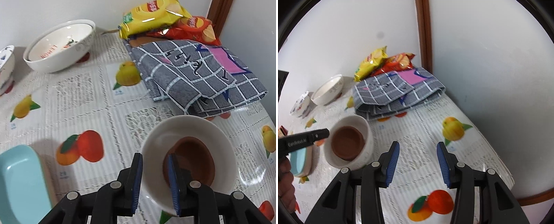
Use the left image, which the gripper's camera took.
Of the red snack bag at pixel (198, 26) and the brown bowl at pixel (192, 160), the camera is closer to the brown bowl.
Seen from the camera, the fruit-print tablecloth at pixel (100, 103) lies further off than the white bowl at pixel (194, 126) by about 7.6 centimetres.
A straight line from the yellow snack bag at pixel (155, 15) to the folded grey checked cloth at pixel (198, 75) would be 18.9 centimetres long.
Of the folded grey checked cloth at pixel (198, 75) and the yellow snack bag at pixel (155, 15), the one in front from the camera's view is the folded grey checked cloth.
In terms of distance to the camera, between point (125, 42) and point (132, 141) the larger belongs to point (125, 42).
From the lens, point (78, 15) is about 33.2 centimetres away.
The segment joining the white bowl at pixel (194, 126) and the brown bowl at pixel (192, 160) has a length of 4.4 centimetres.
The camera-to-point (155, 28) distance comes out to 34.0 centimetres.
